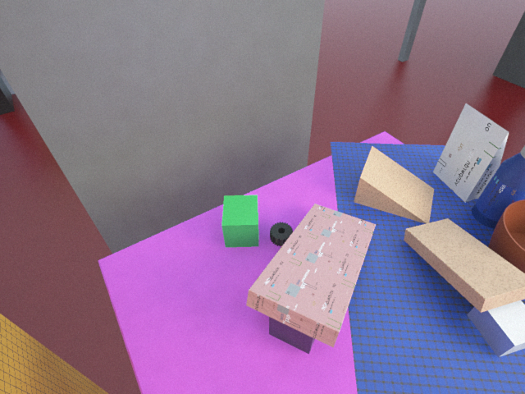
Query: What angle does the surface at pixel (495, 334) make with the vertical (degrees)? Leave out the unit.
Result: 0
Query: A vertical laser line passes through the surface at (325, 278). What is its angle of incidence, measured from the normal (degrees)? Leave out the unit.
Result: 20
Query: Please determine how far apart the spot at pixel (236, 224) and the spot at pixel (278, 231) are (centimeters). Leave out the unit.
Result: 6.9
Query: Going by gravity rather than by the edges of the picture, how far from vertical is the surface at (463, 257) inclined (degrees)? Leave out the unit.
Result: 73
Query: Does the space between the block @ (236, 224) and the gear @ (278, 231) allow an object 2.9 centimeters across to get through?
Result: no
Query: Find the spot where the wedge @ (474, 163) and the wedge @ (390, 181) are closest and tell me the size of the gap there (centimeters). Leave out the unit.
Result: 2.5
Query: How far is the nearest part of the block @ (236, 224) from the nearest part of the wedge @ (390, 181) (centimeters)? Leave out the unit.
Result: 15.0
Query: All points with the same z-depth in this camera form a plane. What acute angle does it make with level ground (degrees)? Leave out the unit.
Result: 44
